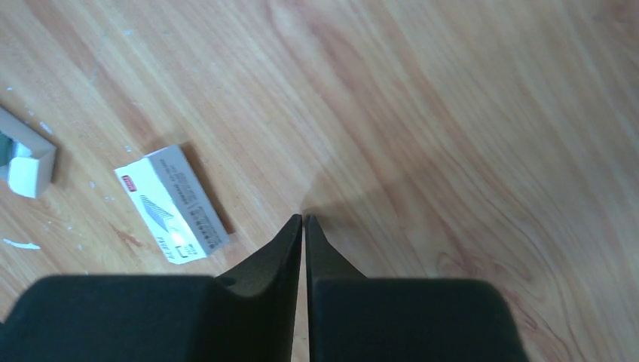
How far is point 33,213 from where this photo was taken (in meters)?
0.209

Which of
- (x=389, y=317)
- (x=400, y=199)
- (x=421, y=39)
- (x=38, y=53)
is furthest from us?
(x=38, y=53)

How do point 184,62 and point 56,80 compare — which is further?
point 56,80

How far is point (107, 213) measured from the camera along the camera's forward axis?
0.190 metres

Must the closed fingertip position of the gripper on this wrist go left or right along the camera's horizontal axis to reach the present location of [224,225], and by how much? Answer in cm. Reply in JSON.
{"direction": "left", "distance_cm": 4.1}

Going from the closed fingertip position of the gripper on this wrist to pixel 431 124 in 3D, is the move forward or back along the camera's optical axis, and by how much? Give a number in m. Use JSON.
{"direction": "back", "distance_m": 0.029}

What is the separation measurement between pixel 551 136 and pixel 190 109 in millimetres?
144

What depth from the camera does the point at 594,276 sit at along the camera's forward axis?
124 millimetres

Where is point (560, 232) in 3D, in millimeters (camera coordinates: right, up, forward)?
(92, -20, 122)

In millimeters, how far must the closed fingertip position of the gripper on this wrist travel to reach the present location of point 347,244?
23

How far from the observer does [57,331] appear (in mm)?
30

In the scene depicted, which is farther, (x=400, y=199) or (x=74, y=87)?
(x=74, y=87)

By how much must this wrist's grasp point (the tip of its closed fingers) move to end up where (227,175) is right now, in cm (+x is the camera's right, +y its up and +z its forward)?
(-3.6, 2.1, 0.6)

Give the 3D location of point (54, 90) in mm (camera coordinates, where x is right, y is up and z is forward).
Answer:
(-135, 45, 165)

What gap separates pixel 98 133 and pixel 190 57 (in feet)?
0.240

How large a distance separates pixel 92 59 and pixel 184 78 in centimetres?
5.0

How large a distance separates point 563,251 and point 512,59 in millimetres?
76

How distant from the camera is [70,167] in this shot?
0.184 meters

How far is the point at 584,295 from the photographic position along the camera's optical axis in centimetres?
12.8

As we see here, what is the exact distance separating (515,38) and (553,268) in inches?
3.53

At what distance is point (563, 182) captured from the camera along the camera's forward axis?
0.377 ft

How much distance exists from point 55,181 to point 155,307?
0.699 ft

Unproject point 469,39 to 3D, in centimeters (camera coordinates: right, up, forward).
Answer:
(5.1, 4.6, 10.7)

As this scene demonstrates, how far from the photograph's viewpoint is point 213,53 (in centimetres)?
13.4

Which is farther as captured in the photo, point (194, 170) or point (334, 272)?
point (194, 170)

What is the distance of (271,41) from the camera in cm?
12.5

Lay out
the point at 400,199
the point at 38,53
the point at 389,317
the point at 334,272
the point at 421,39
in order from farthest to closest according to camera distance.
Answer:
the point at 38,53 → the point at 400,199 → the point at 421,39 → the point at 334,272 → the point at 389,317
